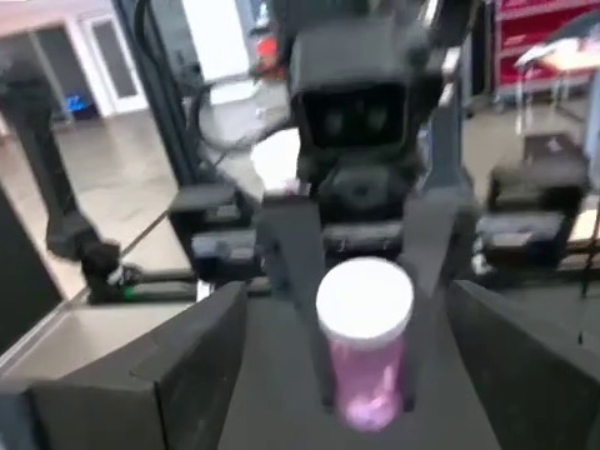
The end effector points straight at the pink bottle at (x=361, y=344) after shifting 0.4 centimeters right and 1.3 centimeters down.
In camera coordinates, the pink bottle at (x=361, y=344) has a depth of 11.1 centimeters.
